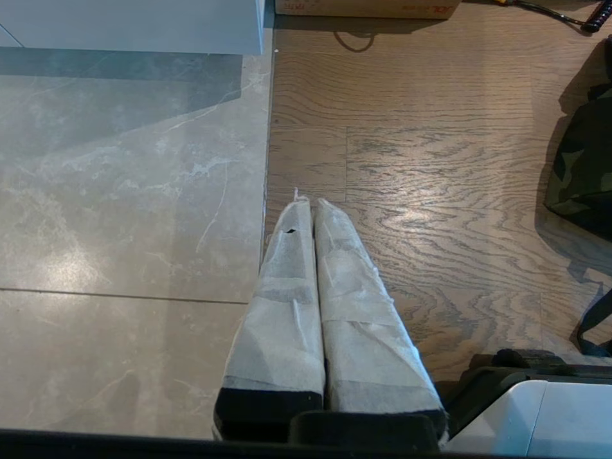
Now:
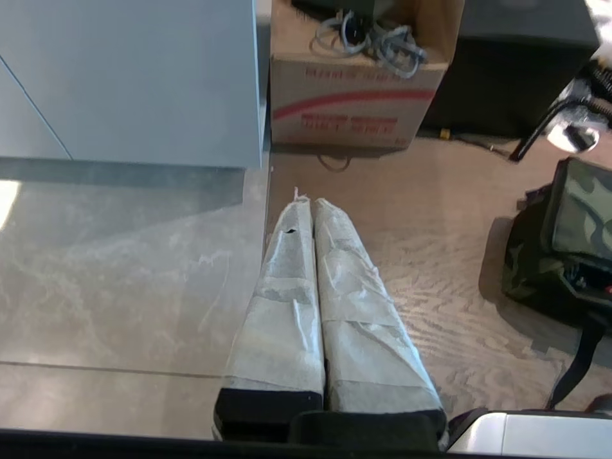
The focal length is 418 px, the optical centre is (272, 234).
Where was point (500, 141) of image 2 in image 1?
[572, 5]
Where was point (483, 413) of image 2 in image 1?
[520, 380]
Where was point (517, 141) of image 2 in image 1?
[595, 5]
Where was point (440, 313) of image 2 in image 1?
[468, 230]
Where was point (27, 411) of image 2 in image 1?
[23, 338]
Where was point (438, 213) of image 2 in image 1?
[480, 106]
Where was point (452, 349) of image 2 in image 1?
[478, 270]
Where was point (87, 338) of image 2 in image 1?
[75, 262]
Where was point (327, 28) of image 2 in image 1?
out of view
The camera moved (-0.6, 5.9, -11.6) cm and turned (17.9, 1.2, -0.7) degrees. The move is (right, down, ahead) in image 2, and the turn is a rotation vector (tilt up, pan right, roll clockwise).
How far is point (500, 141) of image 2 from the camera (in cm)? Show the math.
Match in image 1: (572, 5)
Lens distortion: small
Corrected for the turn = (572, 5) rotated by (-17.9, -1.2, 0.7) degrees = (530, 159)
Disparity in x = 530 - 500 = 30 px
Pixels from centre = 530 - 272 = 258 px
Depth = (focal length * move right - pixels from centre * move ahead) / disparity = (418 * (-0.6) - 258 * (-11.6)) / 30 = (-250.8 - (-2992.8)) / 30 = 2742 / 30 = 91.4 cm
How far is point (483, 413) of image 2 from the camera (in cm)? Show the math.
Match in image 1: (520, 380)
Lens distortion: small
Corrected for the turn = (520, 380) rotated by (-17.9, -1.2, 0.7) degrees = (549, 551)
Disparity in y = 551 - 413 = 138 px
Pixels from centre = 551 - 234 = 317 px
Depth = (focal length * move down - pixels from centre * move ahead) / disparity = (418 * 5.9 - 317 * (-11.6)) / 138 = (2466.2 - (-3677.2)) / 138 = 6143.4 / 138 = 44.5 cm
